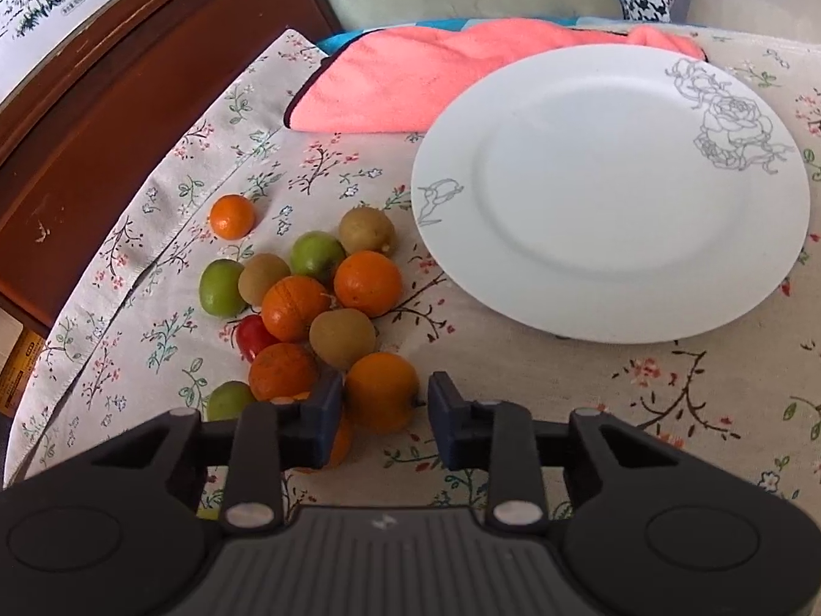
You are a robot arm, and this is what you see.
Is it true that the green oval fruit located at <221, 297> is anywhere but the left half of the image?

no

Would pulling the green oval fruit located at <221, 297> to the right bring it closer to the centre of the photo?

yes

